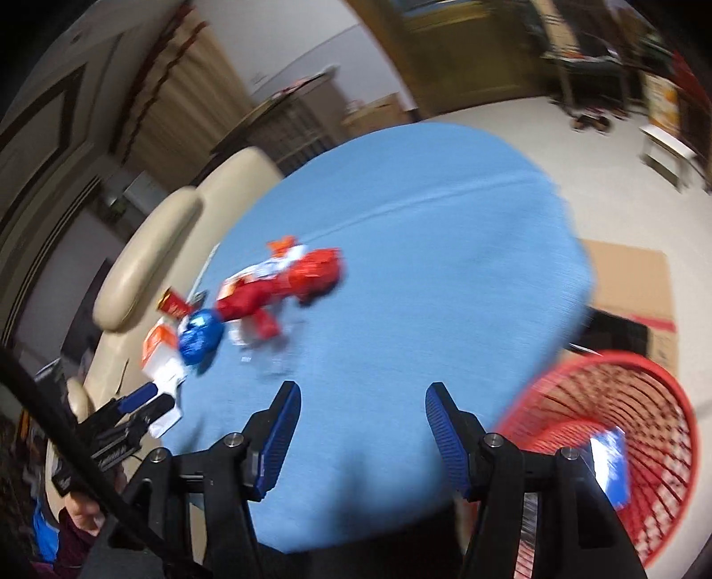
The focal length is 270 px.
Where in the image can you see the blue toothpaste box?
(612, 463)

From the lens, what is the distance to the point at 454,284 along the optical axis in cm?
24.1

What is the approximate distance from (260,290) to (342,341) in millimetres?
121

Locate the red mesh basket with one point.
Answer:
(645, 446)

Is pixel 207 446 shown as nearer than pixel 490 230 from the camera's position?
No

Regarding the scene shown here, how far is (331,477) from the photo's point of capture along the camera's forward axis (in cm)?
20.3

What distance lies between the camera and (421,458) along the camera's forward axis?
0.580 ft

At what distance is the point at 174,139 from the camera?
2.381 meters

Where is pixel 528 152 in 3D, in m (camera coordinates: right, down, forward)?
(0.960, -0.921, 1.142)

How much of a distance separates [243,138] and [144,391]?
237.5 centimetres

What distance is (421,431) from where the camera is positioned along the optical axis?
0.188 meters

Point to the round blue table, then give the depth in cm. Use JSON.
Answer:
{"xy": [423, 267], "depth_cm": 27.3}

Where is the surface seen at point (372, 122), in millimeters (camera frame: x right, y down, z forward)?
(99, -1517, 1777)

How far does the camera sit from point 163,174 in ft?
9.461

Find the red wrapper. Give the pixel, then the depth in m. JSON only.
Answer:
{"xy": [289, 285], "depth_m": 0.320}

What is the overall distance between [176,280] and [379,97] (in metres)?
2.340

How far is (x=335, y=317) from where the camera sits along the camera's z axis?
0.997 feet

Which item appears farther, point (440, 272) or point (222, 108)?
point (222, 108)

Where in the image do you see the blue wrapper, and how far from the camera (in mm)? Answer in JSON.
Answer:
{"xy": [200, 339], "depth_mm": 383}

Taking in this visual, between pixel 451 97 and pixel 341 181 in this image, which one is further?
pixel 451 97

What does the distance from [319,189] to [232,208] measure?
46.8cm

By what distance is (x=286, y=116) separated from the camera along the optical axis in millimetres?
1638
